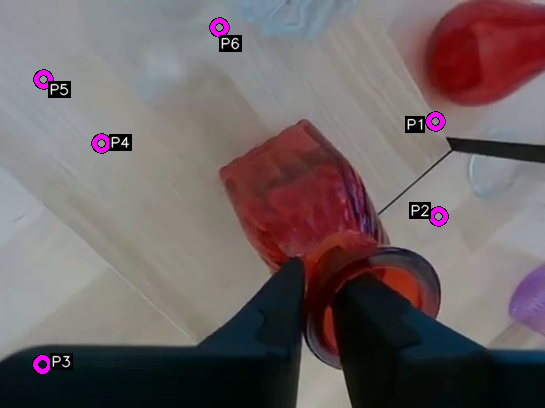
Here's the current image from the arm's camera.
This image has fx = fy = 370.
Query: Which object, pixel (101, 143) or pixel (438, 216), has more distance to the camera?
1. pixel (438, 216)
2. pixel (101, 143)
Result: 1
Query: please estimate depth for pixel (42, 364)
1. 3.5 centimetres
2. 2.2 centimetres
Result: 1
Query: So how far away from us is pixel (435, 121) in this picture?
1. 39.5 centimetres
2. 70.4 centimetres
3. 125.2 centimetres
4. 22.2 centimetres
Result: 4
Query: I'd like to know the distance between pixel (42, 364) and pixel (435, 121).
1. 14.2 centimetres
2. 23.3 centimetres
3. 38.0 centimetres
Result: 2
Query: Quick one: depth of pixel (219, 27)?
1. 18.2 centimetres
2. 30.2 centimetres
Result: 1
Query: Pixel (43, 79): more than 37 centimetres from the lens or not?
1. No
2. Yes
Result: 1
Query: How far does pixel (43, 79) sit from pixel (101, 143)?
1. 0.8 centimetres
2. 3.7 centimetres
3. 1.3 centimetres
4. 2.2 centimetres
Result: 2
